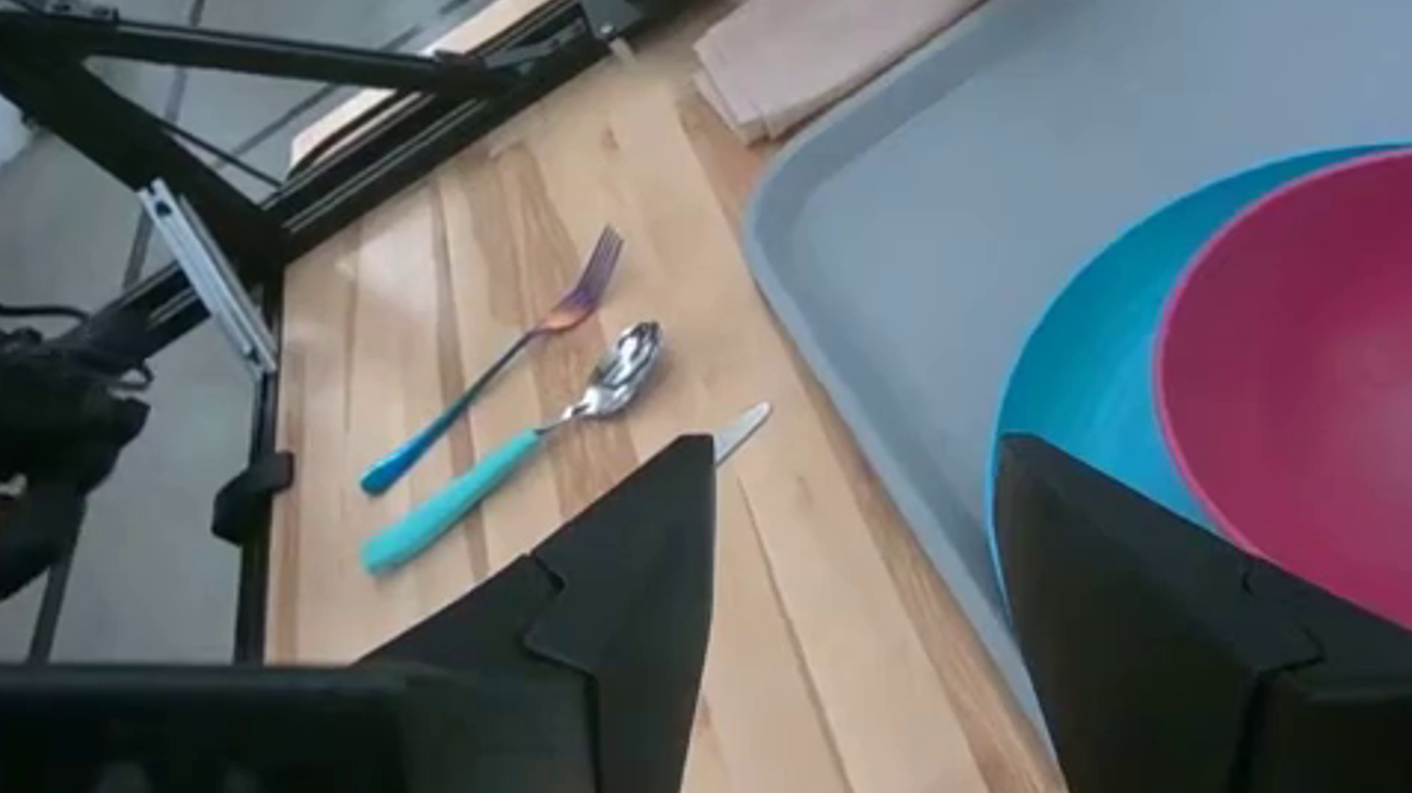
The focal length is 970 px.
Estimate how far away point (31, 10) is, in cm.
57.0
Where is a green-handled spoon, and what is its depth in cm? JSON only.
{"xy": [626, 368], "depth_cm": 49.4}
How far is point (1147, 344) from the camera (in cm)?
37.8
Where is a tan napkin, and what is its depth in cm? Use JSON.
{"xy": [830, 22], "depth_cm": 61.3}
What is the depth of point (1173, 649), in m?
0.068
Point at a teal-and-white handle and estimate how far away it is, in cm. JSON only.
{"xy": [442, 510], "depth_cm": 49.2}
